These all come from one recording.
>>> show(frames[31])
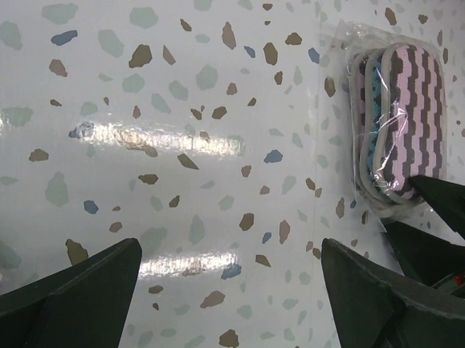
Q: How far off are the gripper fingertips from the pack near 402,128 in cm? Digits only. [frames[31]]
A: 21.0
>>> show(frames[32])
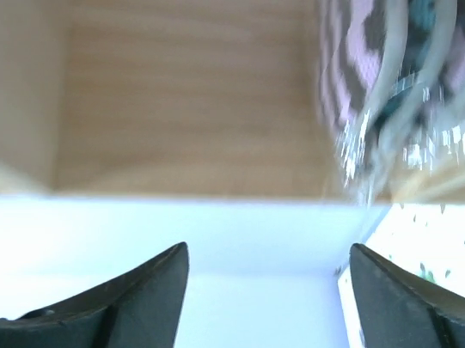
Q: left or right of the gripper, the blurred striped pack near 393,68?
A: right
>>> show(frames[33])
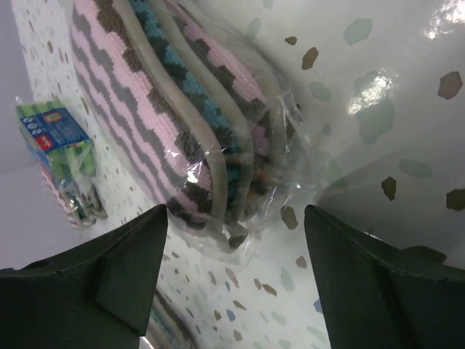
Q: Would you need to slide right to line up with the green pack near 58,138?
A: no
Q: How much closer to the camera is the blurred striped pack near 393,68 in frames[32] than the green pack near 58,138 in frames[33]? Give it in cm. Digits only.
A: 27.3
